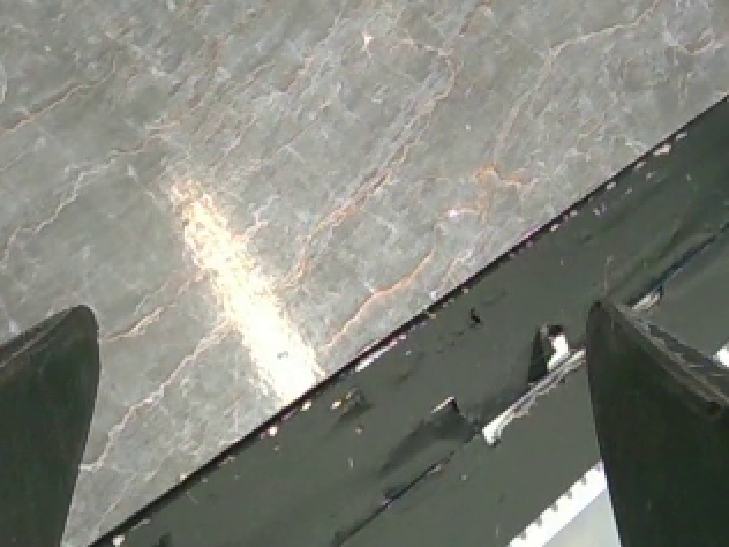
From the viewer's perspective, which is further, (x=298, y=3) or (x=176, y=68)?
(x=298, y=3)

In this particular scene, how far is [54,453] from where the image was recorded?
127mm

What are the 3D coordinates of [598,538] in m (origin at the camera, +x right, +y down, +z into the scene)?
(0.117, 0.133, 0.465)

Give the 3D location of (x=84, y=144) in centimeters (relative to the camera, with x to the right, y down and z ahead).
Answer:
(-11.4, -5.3, 36.2)

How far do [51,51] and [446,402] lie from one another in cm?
23.4

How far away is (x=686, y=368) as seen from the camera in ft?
0.361

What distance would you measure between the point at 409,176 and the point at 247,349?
0.368 ft

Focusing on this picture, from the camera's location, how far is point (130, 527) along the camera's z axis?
1.204ft

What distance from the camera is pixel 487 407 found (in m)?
0.438

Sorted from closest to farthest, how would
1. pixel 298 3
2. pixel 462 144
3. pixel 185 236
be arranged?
pixel 185 236
pixel 298 3
pixel 462 144

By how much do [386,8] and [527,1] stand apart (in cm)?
8.3

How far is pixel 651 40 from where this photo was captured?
1.624 feet

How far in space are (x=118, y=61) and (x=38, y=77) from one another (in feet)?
0.110

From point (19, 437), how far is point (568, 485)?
0.380m

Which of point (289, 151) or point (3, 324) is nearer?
point (3, 324)

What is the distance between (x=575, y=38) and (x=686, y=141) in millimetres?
90

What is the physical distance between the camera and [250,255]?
0.391m

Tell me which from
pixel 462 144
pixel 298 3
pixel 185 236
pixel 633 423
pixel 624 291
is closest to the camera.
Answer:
pixel 633 423

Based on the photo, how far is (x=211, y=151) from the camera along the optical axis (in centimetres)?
38.5

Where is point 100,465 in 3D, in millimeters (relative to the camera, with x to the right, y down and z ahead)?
(-105, 76, 362)

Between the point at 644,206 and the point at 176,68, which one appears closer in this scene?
the point at 176,68

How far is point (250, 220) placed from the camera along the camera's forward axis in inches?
15.42

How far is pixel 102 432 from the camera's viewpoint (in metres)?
0.363
